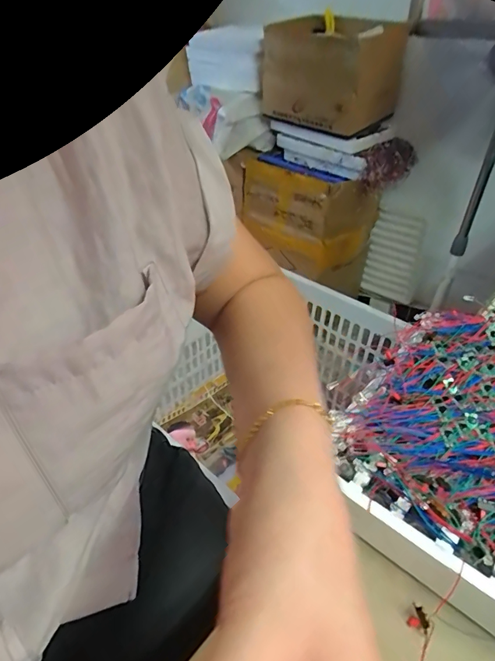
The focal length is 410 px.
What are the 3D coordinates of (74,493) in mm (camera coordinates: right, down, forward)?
(-86, 81, 207)

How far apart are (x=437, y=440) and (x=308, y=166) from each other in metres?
1.27

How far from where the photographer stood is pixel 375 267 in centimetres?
169.2

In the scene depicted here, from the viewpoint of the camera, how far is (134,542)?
31.4 cm

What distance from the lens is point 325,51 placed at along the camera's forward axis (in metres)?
1.29

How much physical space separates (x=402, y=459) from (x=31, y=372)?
0.855 feet

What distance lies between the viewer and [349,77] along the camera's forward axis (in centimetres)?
125.4

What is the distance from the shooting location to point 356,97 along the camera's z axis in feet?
4.20

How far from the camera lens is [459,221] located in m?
1.27

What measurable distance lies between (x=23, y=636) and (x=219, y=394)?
1155 millimetres

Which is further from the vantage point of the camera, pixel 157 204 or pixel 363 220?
pixel 363 220

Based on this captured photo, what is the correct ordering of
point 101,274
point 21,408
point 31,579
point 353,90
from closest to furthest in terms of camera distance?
point 21,408 → point 101,274 → point 31,579 → point 353,90

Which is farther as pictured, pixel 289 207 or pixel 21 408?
pixel 289 207

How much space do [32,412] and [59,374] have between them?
0.78 inches

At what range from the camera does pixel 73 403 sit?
0.610ft

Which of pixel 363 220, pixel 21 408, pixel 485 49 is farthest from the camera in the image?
pixel 363 220

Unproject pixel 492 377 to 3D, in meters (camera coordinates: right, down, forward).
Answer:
(0.214, 0.041, 0.362)

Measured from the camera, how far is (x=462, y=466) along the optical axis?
11.86 inches

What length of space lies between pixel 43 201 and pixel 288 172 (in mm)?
1370

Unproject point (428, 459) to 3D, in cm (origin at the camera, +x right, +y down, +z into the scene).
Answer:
(13.5, 9.5, 30.8)

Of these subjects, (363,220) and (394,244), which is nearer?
(363,220)

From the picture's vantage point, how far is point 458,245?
4.191 ft

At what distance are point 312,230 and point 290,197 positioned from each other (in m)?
0.14
